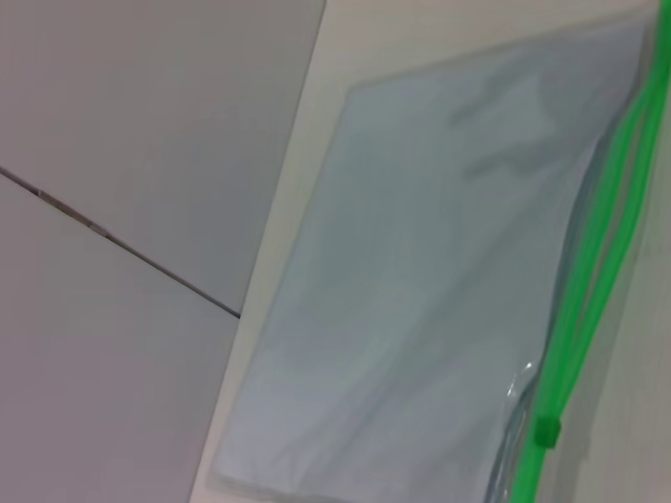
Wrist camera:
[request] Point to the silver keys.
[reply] This photo doesn't show any silver keys.
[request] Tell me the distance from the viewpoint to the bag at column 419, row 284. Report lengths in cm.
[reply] 37.7 cm.
